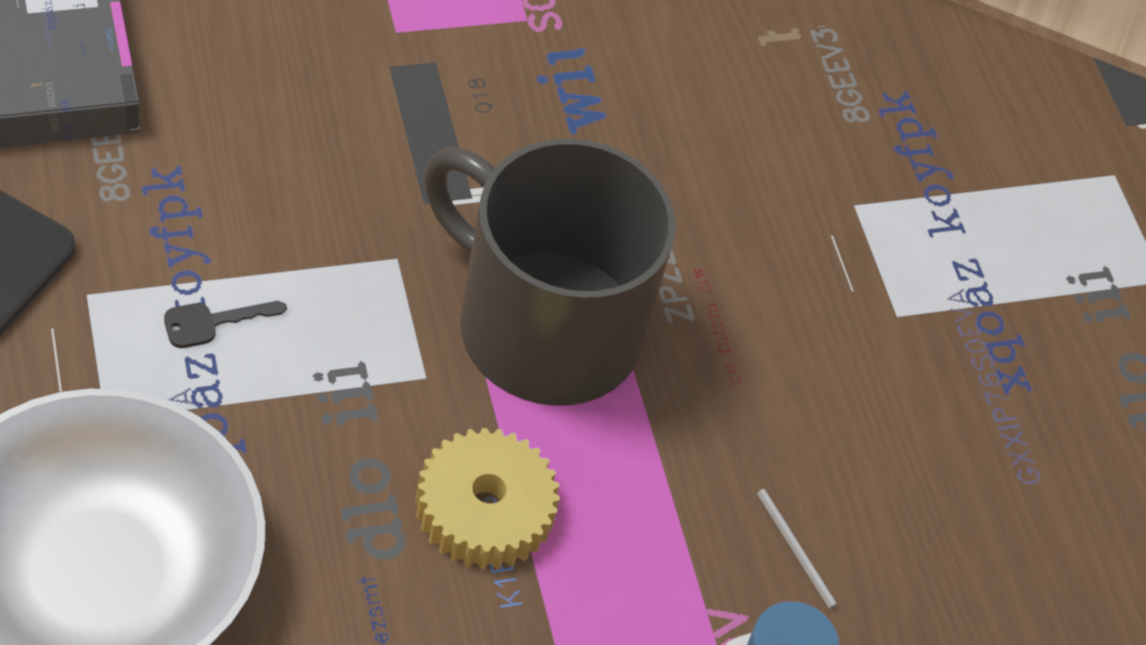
Q: does the key at (x=205, y=322) exceed 180 cm in distance from the camera
Answer yes or no.
A: No.
Q: Can you tell how far the spot at pixel (x=249, y=539) is from the camera, in centimeters? Digits only.
A: 86.6
Q: Is distance camera to the gear at (x=480, y=520) smaller than 200 cm? Answer yes or no.
A: Yes.
